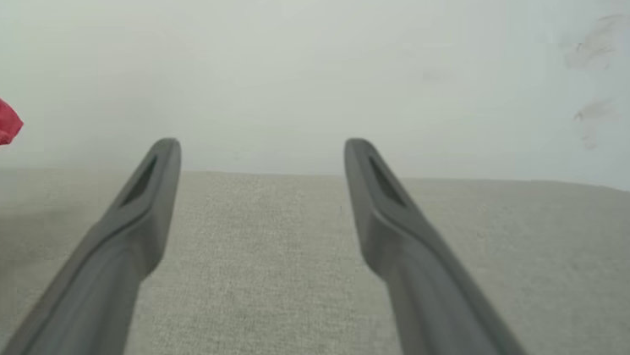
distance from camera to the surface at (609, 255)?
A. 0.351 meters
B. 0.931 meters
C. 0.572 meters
A
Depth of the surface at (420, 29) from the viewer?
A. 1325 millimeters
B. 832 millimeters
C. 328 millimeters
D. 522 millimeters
D
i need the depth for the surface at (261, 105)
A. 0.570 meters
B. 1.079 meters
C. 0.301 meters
A
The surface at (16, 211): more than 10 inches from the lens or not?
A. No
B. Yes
B
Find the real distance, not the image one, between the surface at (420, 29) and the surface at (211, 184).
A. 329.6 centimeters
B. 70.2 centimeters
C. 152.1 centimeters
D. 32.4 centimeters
D
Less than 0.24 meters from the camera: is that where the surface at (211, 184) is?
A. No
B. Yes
A
